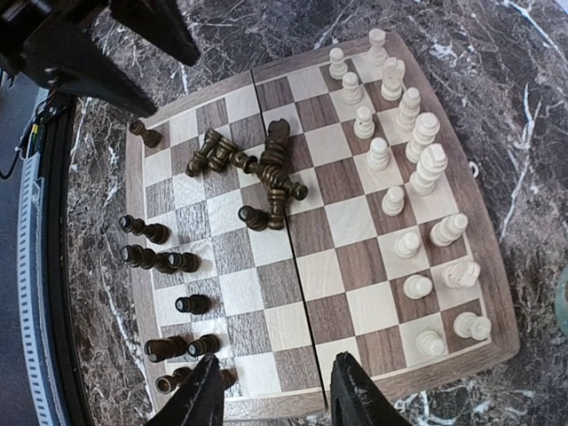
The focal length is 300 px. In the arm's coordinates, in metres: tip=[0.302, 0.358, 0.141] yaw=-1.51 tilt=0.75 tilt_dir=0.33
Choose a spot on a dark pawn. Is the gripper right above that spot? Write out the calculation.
Dark pawn: pixel (198, 303)
Where the gripper would land: (314, 332)
Error right in the picture: about -0.081 m
Error up in the picture: about 0.019 m
Picture right, in the arm's axes = (cos(yaw), sin(yaw)) = (cos(-1.51), sin(-1.51)) = (0.061, -0.998)
Picture up, in the arm's axes = (-sin(yaw), cos(yaw)) = (0.998, 0.061)
Move = error right * picture right + error up * picture up = -0.081 * (0.061, -0.998) + 0.019 * (0.998, 0.061) = (0.014, 0.082) m
Goal = tip + move = (0.302, 0.358) + (0.014, 0.082) = (0.316, 0.440) m
Distance to move = sqrt(0.014^2 + 0.082^2) = 0.083 m
Lined up (within 0.02 m)? 0.083 >= 0.02, so no
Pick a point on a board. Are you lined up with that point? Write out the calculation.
Board: pixel (304, 293)
Where the gripper would land: (314, 332)
Error right in the picture: about -0.006 m
Error up in the picture: about 0.027 m
Picture right, in the arm's axes = (cos(yaw), sin(yaw)) = (cos(-1.51), sin(-1.51)) = (0.061, -0.998)
Picture up, in the arm's axes = (-sin(yaw), cos(yaw)) = (0.998, 0.061)
Move = error right * picture right + error up * picture up = -0.006 * (0.061, -0.998) + 0.027 * (0.998, 0.061) = (0.027, 0.008) m
Goal = tip + move = (0.302, 0.358) + (0.027, 0.008) = (0.329, 0.366) m
Distance to move = sqrt(0.027^2 + 0.008^2) = 0.028 m
Lined up (within 0.02 m)? 0.028 >= 0.02, so no
